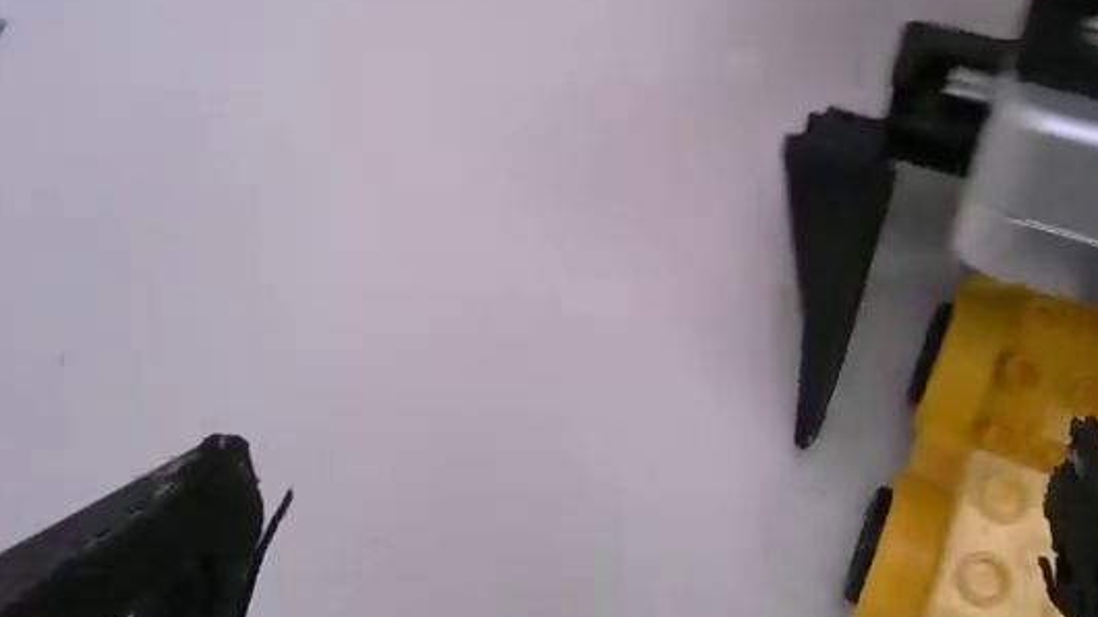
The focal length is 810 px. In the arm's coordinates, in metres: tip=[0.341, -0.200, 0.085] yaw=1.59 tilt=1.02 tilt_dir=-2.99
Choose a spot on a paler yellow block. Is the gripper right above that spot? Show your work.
Paler yellow block: pixel (951, 607)
Where the gripper would land: (752, 585)
Error right in the image ≈ 0.042 m
Error up in the image ≈ -0.008 m
Image right, in the arm's axes = (cos(yaw), sin(yaw)) = (cos(1.59), sin(1.59)) = (-0.019, 1.000)
Image up, in the arm's axes = (-sin(yaw), cos(yaw)) = (-1.000, -0.019)
Move = error right * image right + error up * image up = 0.042 * (-0.019, 1.000) + (-0.008) * (-1.000, -0.019) = (0.007, 0.042) m
Goal = tip + move = (0.341, -0.200) + (0.007, 0.042) = (0.348, -0.158) m
Length of the move = sqrt(0.007^2 + 0.042^2) = 0.043 m
Lined up (within 0.02 m)? 0.043 >= 0.02, so no
